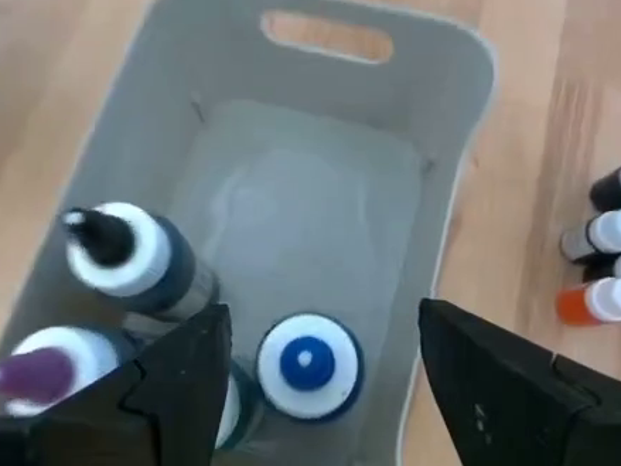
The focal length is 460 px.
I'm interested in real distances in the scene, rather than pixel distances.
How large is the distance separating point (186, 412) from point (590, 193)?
0.24m

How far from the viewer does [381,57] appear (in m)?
0.27

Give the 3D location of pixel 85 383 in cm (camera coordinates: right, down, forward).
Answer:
(-6.1, 4.1, 11.9)

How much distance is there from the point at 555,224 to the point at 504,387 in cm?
19.1

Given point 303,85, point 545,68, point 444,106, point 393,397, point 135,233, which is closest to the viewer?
point 135,233

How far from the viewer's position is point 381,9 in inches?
6.95

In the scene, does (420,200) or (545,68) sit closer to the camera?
(420,200)

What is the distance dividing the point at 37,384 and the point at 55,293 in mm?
65

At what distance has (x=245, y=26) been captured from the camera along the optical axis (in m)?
0.20

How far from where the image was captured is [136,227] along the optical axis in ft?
0.44

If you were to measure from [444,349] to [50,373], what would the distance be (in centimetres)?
9.5

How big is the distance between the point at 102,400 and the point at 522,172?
240mm

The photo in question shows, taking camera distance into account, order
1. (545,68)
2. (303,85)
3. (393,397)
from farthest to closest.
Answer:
(545,68)
(303,85)
(393,397)

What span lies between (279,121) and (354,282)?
97mm

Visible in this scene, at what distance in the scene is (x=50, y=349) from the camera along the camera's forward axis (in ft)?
0.38

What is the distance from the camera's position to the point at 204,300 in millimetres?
189

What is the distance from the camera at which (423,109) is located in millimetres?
215

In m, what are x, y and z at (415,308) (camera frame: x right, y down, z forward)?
(0.041, 0.030, 0.185)

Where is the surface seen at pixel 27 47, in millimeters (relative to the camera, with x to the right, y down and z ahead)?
(-175, -115, 270)

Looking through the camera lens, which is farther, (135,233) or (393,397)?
(393,397)

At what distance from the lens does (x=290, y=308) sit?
22.5cm

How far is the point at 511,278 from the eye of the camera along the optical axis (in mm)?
232

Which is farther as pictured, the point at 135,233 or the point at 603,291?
the point at 603,291
